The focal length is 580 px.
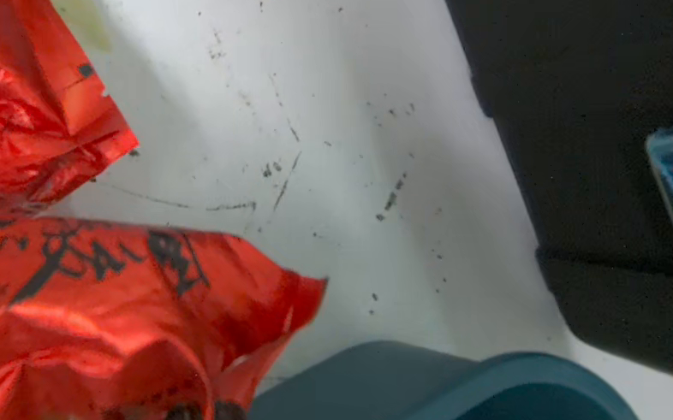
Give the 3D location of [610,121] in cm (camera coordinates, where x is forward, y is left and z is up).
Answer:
(19.8, -8.0, 2.7)

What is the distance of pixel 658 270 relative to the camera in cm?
21.4

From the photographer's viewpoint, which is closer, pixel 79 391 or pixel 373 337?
pixel 79 391

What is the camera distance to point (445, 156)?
0.23m

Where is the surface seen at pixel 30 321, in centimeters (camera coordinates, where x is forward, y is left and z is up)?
(7.8, 4.4, -1.5)

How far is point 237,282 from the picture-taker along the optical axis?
0.329 feet

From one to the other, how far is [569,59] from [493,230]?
0.07 metres

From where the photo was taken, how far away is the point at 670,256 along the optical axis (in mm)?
208

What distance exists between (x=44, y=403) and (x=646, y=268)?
19.3 centimetres

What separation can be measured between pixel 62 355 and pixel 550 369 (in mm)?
120

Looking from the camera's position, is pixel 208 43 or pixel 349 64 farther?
pixel 349 64

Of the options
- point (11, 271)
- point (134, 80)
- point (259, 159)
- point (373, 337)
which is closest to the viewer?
point (11, 271)

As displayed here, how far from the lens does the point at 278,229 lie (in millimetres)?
194

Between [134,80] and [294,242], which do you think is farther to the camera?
[294,242]

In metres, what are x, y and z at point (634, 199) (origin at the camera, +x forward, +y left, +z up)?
(0.208, -0.088, 0.005)

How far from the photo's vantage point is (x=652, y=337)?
22.7 cm

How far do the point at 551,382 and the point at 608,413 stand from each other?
1.9 centimetres

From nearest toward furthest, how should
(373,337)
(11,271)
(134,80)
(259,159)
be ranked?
(11,271), (134,80), (259,159), (373,337)

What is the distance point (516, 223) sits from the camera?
25.4cm

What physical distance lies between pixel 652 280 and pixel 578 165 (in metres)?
0.04

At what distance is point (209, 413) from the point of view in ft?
0.29

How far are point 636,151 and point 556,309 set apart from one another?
86mm

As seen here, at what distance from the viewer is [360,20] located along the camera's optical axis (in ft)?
0.69
